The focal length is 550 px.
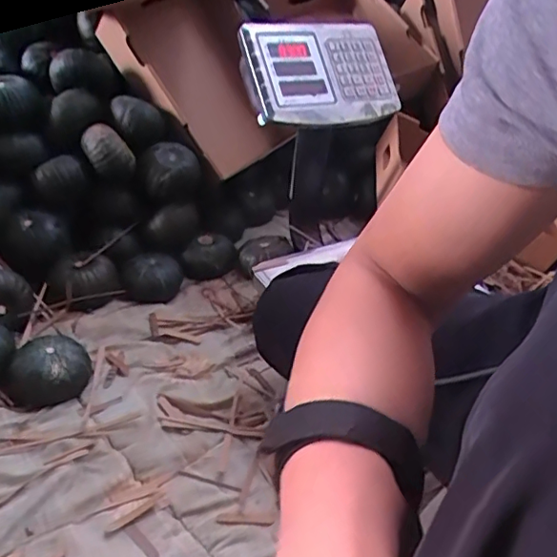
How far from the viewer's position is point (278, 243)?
97.1cm

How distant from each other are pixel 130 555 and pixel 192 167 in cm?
63.4

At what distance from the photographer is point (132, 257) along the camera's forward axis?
879mm

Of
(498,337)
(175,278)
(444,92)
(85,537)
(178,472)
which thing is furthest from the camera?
(444,92)

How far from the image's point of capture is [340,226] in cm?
114.1

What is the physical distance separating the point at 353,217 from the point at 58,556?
836 millimetres

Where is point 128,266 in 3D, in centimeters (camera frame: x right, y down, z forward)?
(-23.7, -1.9, 86.9)

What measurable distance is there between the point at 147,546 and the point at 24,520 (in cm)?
12.8

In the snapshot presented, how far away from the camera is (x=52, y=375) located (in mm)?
669

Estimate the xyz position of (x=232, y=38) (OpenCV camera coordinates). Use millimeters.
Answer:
(-102, -530, 1219)

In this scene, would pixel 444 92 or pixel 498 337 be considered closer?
pixel 498 337

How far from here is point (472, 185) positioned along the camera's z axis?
272 millimetres

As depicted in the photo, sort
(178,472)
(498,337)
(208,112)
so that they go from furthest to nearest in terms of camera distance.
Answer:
1. (208,112)
2. (178,472)
3. (498,337)

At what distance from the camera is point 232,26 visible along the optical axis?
4.065 feet

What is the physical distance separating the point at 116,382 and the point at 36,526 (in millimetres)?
211

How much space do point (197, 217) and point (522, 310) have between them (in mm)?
623

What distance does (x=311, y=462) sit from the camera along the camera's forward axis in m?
0.223

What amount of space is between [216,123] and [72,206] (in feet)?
1.098

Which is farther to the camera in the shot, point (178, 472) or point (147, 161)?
point (147, 161)

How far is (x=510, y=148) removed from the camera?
25.5cm

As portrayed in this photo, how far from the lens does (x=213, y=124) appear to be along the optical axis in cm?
104.7

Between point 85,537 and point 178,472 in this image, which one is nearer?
point 85,537

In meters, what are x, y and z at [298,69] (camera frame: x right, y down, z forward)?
(0.030, -0.320, 0.844)
